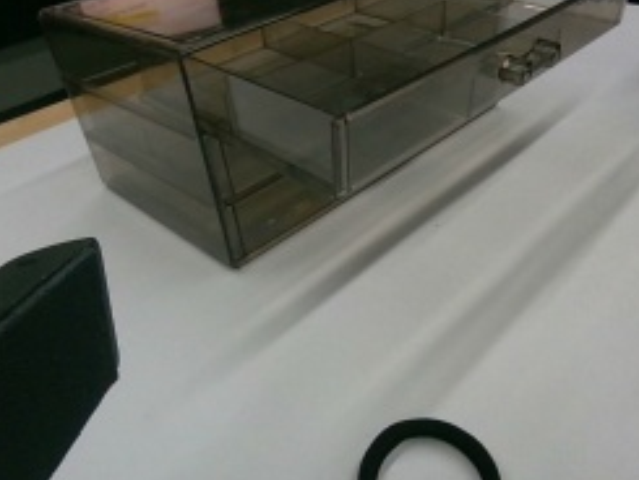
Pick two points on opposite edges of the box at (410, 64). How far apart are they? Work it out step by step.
True size ≈ 29.7 cm
Edge pixels: (92, 150), (621, 7)
Size in the image = √((621 − 92)² + (150 − 7)²) = 548 px
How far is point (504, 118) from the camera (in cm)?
38.9
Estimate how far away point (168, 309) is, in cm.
25.9
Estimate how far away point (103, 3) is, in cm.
28.4
